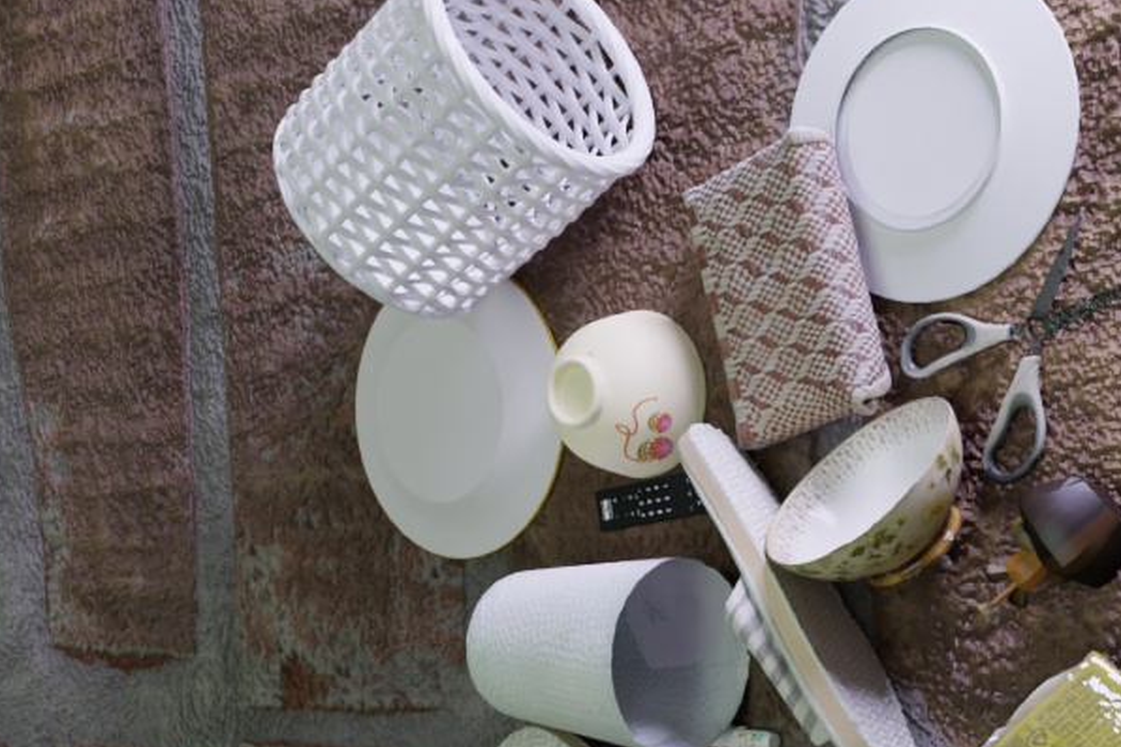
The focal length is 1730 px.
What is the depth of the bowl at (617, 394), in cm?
119.5
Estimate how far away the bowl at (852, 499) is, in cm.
105.7
